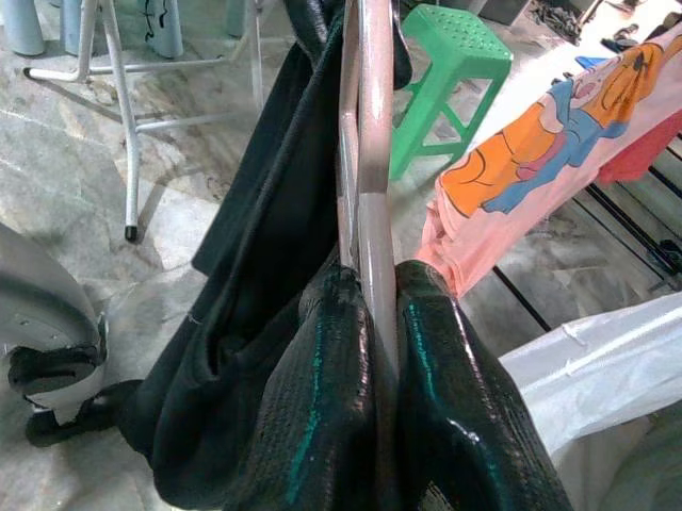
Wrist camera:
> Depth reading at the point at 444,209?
Approximately 69.3 cm.
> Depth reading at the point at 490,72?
Approximately 122.3 cm.
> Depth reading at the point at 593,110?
Approximately 60.0 cm.
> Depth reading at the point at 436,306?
Approximately 7.0 cm.
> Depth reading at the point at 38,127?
Approximately 107.2 cm.
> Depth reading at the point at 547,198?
Approximately 72.5 cm.
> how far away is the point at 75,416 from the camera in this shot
Approximately 68.7 cm.
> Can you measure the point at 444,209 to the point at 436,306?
Approximately 64.6 cm.
